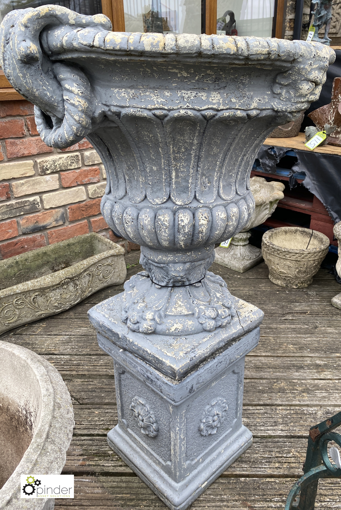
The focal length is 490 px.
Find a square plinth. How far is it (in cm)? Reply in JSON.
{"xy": [172, 347], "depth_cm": 129.1}
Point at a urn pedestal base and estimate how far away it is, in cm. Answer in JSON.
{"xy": [239, 254], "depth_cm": 262.9}
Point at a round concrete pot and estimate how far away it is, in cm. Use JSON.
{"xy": [293, 255], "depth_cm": 227.0}
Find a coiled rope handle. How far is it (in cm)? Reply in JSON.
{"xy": [72, 110], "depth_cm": 108.7}
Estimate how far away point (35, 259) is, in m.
2.343
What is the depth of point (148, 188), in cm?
122.5
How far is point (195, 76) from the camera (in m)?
1.071
